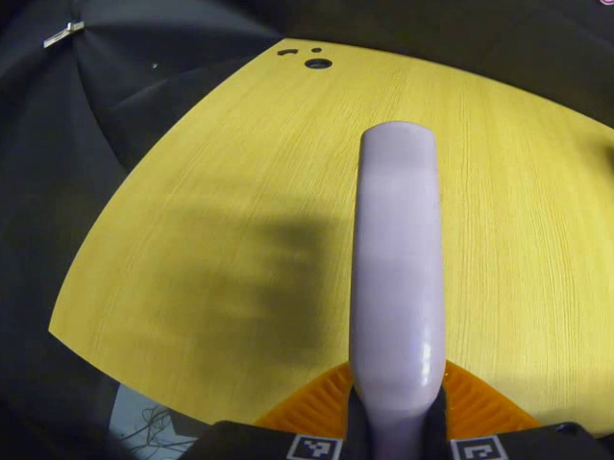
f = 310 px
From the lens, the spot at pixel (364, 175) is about 13 cm away.
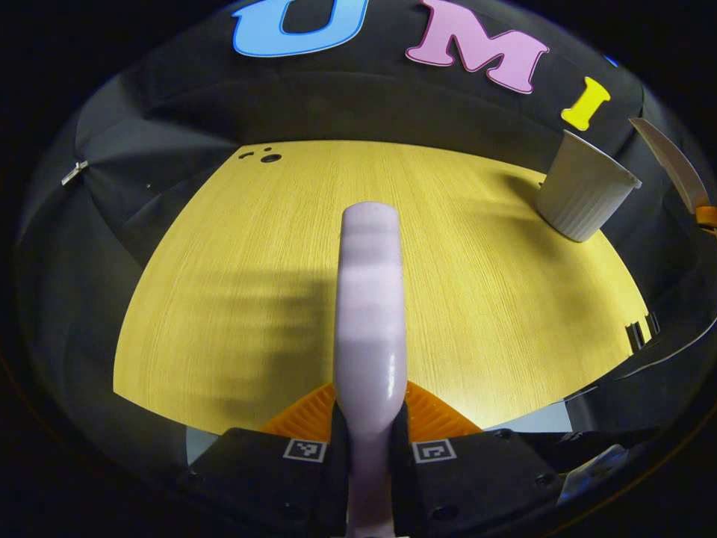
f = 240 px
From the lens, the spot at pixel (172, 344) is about 20 cm away.
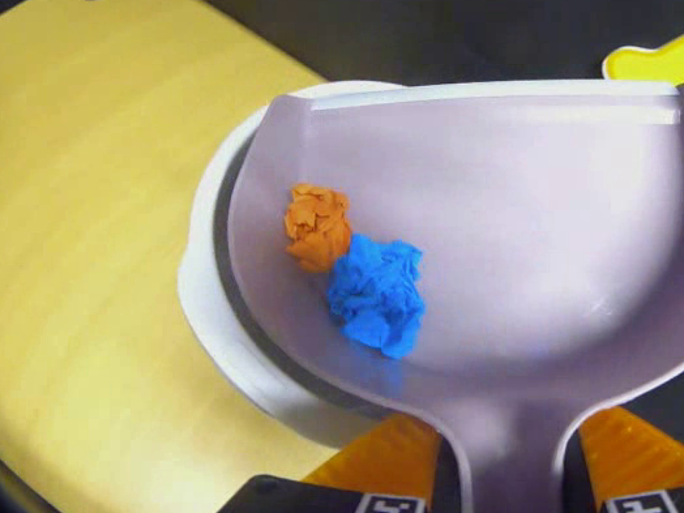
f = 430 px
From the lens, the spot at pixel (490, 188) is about 16 cm away.
